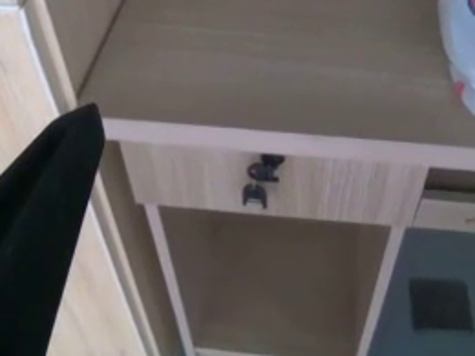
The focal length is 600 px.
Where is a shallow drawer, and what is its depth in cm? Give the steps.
Pixel: (340, 190)
Opposite edges: (128, 172), (419, 196)
Size in the image = √((419 − 128)² + (196 − 172)²) = 292 px
Actual size ≈ 28.6 cm
Depth = focal length × actual size / size in the image = 600 × 28.6 / 292 = 58.8 cm
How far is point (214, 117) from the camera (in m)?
0.528
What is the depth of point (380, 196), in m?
0.589
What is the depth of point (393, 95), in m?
0.551
